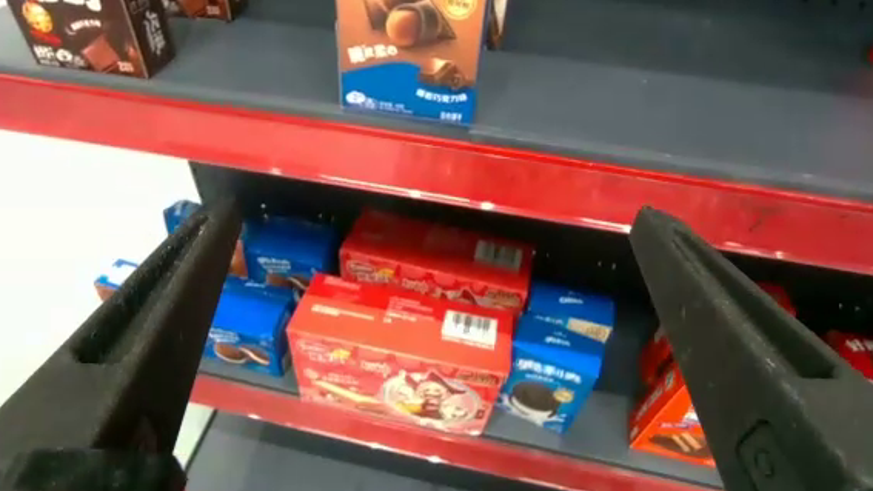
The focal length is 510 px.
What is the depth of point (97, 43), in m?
0.367
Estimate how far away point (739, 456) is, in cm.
8.3
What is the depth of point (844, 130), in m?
0.344
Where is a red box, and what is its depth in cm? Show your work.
Position in the image: (401, 353)
Opposite edges: (288, 332), (505, 377)
Size in the image = sqrt((505 - 288)^2 + (377 - 332)^2) = 222 px
Physical size: about 23.0 cm
Depth = focal length * physical size / size in the image = 510 * 23.0 / 222 = 52.8 cm
